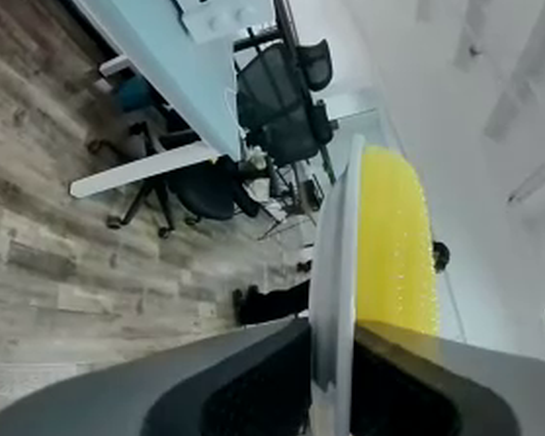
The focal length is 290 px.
How far does the surface at [110, 352] lie from the point of view of this shot? Round it. Tell me briefly.
The surface at [110, 352] sits about 4 feet away.
If you measured straight from the surface at [110, 352] to the surface at [465, 243] with a ruler, what would you get? Round it. Tell me briefly.
Somewhere around 14 feet.
How far is the surface at [190, 268] from where the picture was taken? Round it. Tell me briefly.
I'd estimate 6 feet.
Give me the range from the camera to the surface at [473, 130]. Round it. Tell me briefly.
13 feet or so.
Compute the depth of the surface at [311, 32] in camera coordinates. Round it. Tell me briefly.
That's 18 feet.
I'd like the distance from the camera to the surface at [536, 347]. Round it. Tell me briefly.
Maybe 9 feet.
Find the depth of the surface at [465, 243]. Round it. Tell me briefly.
I'd estimate 12 feet.
